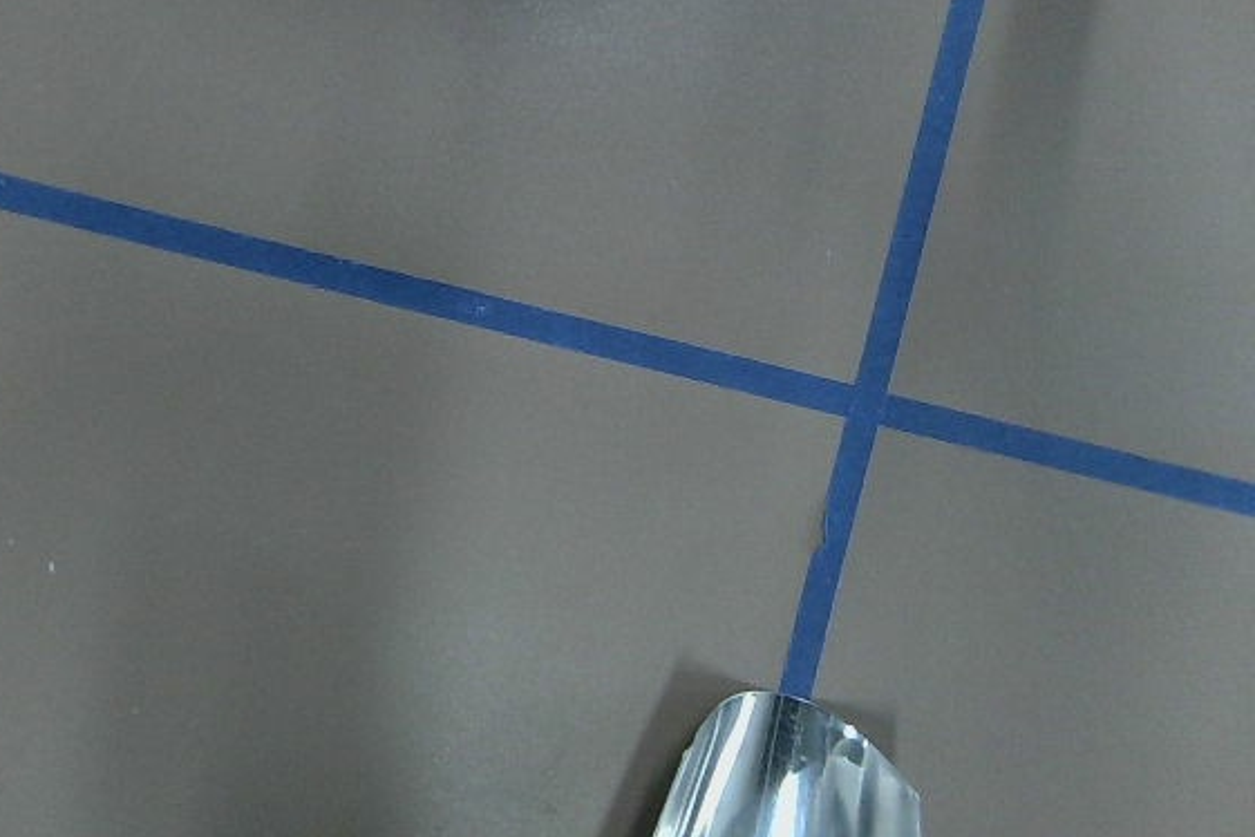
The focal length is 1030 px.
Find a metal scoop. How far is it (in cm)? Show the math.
Position in the image: (786, 791)
Edges: (674, 783), (904, 783)
Size in the image = 904 - 674 = 230 px
True size ≈ 6.8 cm
Depth = focal length × true size / size in the image = 1030 × 6.8 / 230 = 30.5 cm
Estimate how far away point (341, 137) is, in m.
0.30
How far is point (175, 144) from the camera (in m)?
0.30
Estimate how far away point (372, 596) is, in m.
0.30
